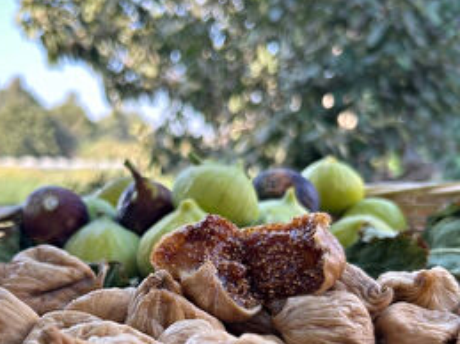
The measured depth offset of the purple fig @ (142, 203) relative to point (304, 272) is 0.154 metres.
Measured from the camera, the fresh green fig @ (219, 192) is 0.624 metres away.
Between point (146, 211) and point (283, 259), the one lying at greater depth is point (146, 211).
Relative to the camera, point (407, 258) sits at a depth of 0.570 metres.
